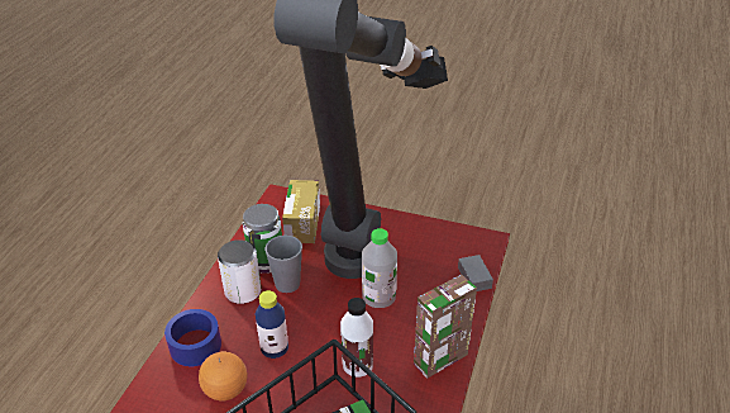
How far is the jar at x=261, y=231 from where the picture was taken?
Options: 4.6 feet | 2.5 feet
4.6 feet
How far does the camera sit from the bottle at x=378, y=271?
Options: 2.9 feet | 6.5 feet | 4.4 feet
4.4 feet
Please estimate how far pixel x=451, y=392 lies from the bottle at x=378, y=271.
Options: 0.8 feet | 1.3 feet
0.8 feet
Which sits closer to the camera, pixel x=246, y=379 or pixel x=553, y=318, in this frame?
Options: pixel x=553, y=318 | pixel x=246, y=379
pixel x=246, y=379
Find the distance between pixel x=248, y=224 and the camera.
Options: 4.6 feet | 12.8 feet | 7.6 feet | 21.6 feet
4.6 feet
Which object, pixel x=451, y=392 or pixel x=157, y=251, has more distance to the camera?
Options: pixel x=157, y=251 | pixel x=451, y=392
pixel x=157, y=251
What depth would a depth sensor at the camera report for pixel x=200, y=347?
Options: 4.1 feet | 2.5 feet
4.1 feet
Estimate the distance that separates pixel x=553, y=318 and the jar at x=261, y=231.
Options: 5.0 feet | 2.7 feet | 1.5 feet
5.0 feet
